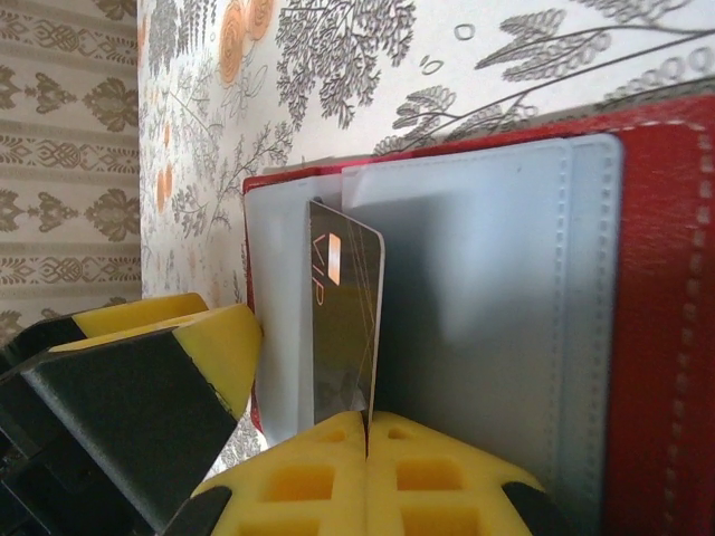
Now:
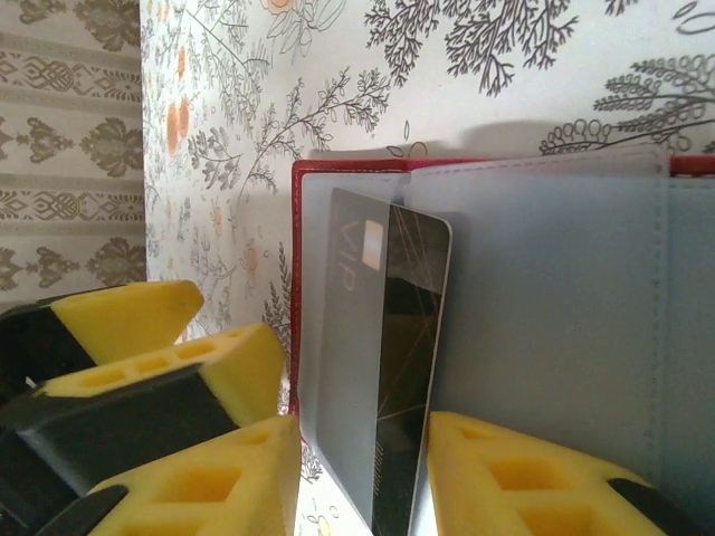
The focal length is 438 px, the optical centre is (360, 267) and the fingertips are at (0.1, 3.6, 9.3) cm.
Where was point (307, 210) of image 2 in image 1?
[252, 222]
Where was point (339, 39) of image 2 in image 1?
[263, 102]
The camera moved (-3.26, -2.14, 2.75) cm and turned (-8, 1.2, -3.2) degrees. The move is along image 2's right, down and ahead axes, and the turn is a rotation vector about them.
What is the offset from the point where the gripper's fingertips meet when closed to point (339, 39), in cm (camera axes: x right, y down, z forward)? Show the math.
Match in image 1: (263, 102)
Lens distortion: small
With the camera's turn undone = (263, 102) rotated by (8, -1.2, 3.2) degrees = (258, 21)
Disparity in x = 258 - 339 = -81 px
Pixels from centre = 258 - 360 = -102 px
Depth = (focal length * move right - pixels from centre * move ahead) / disparity = (438 * (-3.26) - (-102) * 2.75) / (-81) = (-1427.88 - (-280.5)) / (-81) = -1147.38 / (-81) = 14.2 cm
Right of the camera = (x - centre x) * depth / focal length = (339 - 360) * 14.2 / 438 = -0.7 cm
Down from the camera = (y - centre y) * depth / focal length = (39 - 267) * 14.2 / 438 = -7.4 cm
Offset = (right, down, depth) - fingertips = (-0.7, -7.4, 14.2) - (0.1, 3.6, 9.3) = (-0.8, -11.0, 4.9) cm
Between the fingers? no
